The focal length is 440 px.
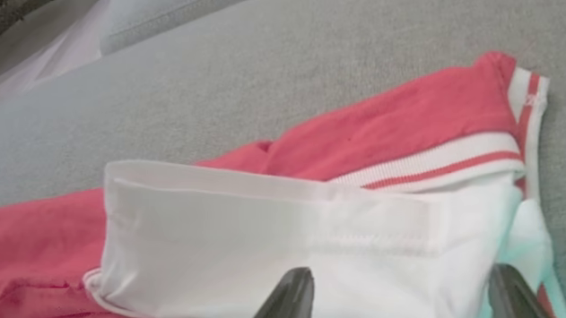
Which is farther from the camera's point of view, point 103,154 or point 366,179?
point 103,154

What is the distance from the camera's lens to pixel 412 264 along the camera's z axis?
0.391 feet

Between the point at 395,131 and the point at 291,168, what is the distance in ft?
0.141

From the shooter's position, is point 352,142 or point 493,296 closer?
point 493,296

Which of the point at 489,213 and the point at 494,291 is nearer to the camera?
the point at 494,291

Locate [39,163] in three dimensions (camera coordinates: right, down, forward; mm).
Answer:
(-157, 6, 337)

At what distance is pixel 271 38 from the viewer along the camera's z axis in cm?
30.7

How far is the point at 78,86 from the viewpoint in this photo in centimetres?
42.2

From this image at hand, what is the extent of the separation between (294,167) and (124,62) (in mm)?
276

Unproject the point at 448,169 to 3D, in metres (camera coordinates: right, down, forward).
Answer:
(0.055, 0.002, 0.143)

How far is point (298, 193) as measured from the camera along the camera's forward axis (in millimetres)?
152

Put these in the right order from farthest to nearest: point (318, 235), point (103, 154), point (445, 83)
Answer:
point (103, 154)
point (445, 83)
point (318, 235)

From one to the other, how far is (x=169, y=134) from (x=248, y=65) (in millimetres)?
63

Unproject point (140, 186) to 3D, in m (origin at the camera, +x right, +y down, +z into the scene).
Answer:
(-0.043, 0.009, 0.151)

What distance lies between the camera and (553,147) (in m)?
0.145

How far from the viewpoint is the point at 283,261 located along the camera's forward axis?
14.6cm

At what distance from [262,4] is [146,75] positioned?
0.099 metres

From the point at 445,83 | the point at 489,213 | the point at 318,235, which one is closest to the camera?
the point at 489,213

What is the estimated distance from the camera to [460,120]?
0.153 m

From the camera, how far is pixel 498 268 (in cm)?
9.0

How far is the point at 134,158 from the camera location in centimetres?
27.5

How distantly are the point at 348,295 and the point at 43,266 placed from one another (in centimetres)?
15.5
